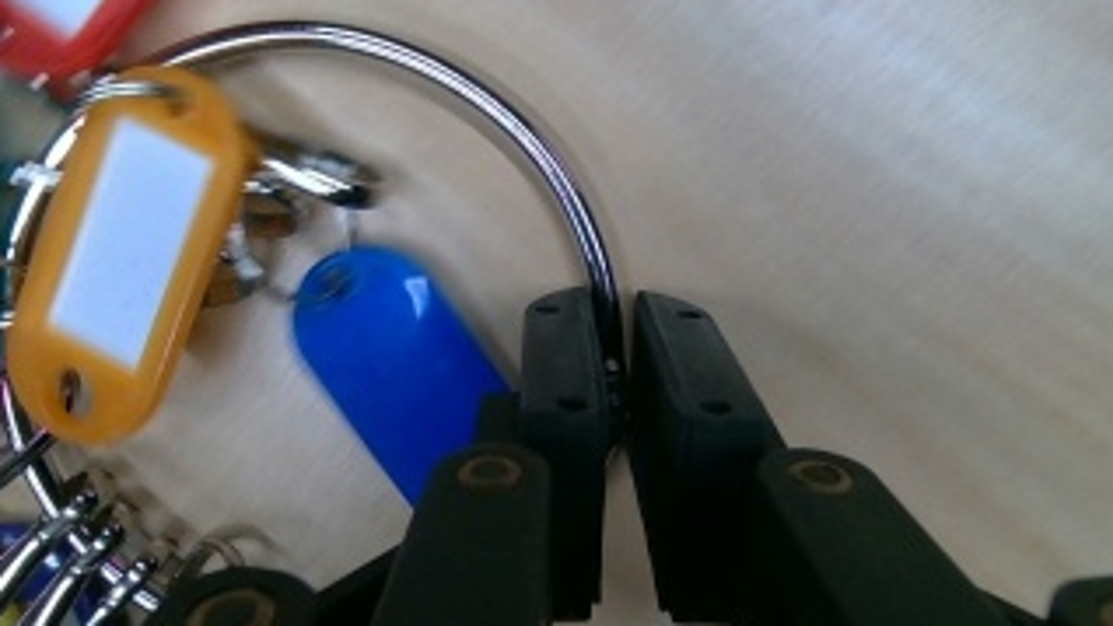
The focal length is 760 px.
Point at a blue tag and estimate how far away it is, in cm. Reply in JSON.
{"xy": [386, 344], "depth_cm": 10.4}
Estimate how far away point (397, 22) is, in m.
0.10
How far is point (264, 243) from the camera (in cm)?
10.6
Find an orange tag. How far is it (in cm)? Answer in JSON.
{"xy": [145, 204], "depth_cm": 8.9}
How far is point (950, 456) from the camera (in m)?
0.12
